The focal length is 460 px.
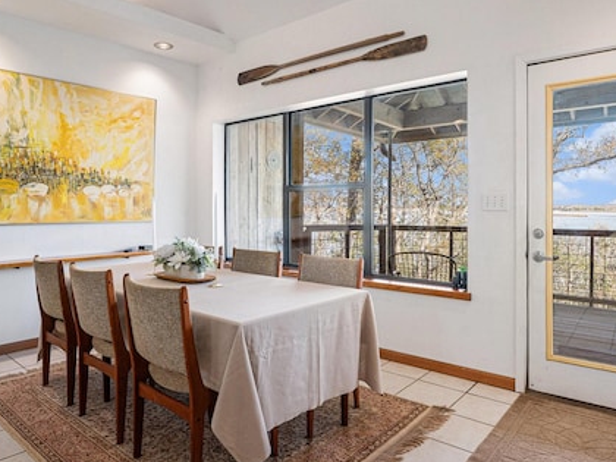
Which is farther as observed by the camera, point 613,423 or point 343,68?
point 343,68

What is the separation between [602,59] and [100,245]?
418 centimetres

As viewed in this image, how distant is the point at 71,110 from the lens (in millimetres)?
4019

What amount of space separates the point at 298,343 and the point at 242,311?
0.29m

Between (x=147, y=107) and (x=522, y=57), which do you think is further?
(x=147, y=107)

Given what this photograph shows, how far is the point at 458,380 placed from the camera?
10.3 ft

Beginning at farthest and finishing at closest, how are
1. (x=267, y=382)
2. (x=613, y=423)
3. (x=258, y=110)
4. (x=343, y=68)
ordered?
(x=258, y=110) → (x=343, y=68) → (x=613, y=423) → (x=267, y=382)

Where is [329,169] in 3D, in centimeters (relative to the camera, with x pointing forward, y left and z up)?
(413, -19, 56)

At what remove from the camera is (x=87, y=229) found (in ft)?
13.8

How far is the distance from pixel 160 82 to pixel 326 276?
3092 mm

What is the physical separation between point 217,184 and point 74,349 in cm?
258

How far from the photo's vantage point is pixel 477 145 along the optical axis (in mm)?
3037

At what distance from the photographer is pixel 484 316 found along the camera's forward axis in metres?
3.06

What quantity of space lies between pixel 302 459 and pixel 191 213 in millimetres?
3412

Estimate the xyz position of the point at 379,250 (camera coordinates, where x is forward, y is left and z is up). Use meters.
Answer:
(3.81, -0.59, -0.16)

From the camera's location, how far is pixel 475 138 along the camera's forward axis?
3.04 metres

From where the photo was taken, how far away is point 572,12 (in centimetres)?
266

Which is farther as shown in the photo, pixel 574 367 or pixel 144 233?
pixel 144 233

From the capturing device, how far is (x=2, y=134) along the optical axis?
362 centimetres

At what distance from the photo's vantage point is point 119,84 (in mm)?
4371

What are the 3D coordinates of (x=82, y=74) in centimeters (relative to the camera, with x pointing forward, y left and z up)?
(410, 205, 143)

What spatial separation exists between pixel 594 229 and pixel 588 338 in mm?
643

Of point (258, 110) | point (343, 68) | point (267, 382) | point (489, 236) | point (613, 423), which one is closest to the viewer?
point (267, 382)
